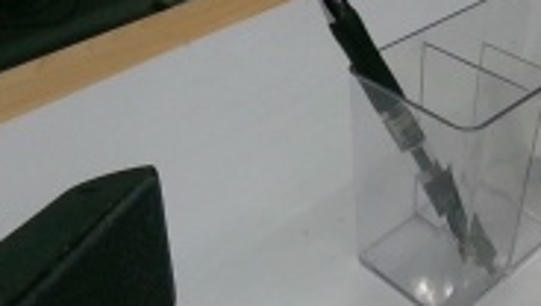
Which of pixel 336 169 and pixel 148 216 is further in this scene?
pixel 336 169

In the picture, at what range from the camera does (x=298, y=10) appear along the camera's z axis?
0.519 meters

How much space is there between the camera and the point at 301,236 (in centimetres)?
31.8

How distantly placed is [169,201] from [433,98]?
0.515 feet

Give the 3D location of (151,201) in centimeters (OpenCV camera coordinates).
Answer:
(-1.7, 0.7, 9.9)

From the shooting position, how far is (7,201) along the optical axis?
0.368m

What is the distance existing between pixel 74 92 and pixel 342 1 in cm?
30.3

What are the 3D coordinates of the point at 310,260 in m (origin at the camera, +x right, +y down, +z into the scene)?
(0.019, 0.051, 0.305)

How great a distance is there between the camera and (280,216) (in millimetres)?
332

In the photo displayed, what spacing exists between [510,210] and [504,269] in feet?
0.132

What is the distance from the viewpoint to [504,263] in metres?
0.268

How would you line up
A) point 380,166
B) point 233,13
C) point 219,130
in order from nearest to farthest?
1. point 380,166
2. point 219,130
3. point 233,13

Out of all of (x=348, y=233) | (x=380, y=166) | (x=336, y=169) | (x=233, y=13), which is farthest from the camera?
(x=233, y=13)

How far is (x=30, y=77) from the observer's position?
51.1 cm

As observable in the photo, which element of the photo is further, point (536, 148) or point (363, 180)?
point (363, 180)

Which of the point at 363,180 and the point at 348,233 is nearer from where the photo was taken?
the point at 363,180

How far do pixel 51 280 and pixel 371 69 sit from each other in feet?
0.588

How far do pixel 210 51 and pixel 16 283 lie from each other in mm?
415

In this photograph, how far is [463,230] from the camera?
229 millimetres

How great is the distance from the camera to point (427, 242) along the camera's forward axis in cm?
24.7

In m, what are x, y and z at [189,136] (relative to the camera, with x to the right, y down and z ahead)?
(-0.046, -0.009, 0.399)

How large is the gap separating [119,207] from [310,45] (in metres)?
0.396

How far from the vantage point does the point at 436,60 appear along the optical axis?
258mm
